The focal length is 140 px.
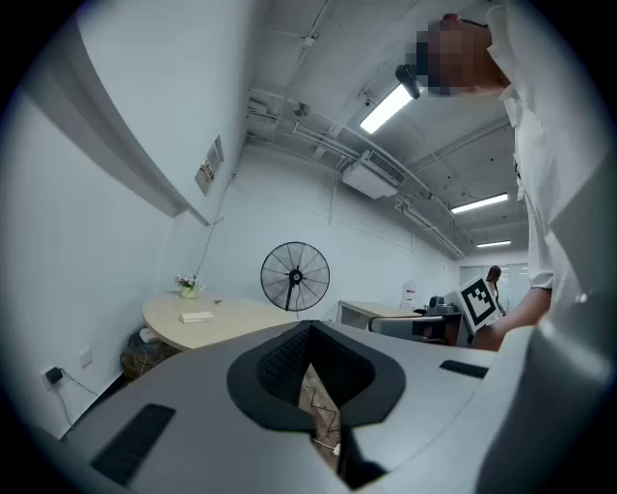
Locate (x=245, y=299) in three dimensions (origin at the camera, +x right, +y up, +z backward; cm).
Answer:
(-62.6, -50.4, -127.5)

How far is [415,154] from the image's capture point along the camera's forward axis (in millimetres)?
2045

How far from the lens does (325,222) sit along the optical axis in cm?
252.3

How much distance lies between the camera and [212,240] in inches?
71.75

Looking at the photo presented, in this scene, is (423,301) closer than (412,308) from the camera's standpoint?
No

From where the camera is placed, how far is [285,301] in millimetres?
1609

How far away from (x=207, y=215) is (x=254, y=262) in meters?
0.896

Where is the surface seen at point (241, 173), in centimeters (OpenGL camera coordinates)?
(-111.4, 118.8, -205.8)

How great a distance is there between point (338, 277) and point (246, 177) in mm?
2302

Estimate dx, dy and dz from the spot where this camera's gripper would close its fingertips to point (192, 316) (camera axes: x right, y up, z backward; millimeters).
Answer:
(-589, -291, -445)

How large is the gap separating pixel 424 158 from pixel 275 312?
3.446m

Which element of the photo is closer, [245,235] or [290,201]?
[245,235]

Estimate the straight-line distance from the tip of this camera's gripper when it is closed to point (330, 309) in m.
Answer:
2.532

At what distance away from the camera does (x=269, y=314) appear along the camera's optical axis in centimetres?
101.6

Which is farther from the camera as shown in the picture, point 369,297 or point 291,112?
point 369,297

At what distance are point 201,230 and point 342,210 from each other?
2330 millimetres

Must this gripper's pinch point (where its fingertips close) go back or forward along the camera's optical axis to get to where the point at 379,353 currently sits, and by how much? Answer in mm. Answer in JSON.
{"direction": "back", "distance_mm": 50}

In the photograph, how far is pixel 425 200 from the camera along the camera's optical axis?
2998 millimetres

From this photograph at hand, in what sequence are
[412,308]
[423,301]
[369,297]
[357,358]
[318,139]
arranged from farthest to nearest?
[423,301], [412,308], [369,297], [318,139], [357,358]

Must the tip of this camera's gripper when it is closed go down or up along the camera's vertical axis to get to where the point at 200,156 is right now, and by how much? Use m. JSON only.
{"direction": "up", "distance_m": 0.841}

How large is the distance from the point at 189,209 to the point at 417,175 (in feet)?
12.490

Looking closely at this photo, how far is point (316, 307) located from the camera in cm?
231.1

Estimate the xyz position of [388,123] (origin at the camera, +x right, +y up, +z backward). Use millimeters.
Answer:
(1200, 1909, -1664)

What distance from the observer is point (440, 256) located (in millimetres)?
4137

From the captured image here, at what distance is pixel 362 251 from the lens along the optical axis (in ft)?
9.084

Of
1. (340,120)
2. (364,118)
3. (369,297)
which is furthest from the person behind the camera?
(369,297)

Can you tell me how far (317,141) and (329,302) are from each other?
8.839 ft
